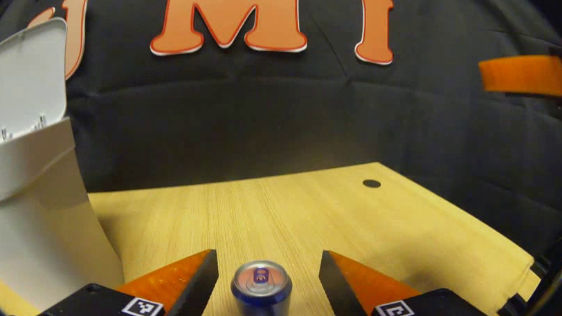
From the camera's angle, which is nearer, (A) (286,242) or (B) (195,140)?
(A) (286,242)

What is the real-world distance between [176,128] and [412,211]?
649 mm

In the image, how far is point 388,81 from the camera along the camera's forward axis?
2.051ft

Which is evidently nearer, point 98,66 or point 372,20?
point 98,66

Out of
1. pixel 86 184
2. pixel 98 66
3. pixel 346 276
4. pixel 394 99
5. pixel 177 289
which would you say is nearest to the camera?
pixel 177 289

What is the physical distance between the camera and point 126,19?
33.8cm

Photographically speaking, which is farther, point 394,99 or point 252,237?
point 394,99

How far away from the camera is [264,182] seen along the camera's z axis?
63.9cm

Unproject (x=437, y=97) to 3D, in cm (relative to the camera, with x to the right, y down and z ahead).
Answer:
(64.8, -28.0, 71.2)

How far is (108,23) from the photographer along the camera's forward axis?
1.056 ft

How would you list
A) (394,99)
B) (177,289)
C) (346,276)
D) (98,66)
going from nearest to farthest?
1. (177,289)
2. (346,276)
3. (98,66)
4. (394,99)

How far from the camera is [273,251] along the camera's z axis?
37.8cm

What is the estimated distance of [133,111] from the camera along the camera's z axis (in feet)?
1.517

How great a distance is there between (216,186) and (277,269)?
0.447 metres

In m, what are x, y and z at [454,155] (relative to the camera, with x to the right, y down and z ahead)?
(0.887, -0.017, 0.876)

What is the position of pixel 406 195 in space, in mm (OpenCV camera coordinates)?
(358, 117, 549)

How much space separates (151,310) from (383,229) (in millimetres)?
470

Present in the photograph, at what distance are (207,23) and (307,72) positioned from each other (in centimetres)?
29.3

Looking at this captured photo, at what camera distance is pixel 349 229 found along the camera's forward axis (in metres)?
0.431

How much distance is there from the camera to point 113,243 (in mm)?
348

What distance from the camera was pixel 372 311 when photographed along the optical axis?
0.226 ft

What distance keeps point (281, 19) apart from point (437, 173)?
966 mm

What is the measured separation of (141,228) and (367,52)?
2.624ft
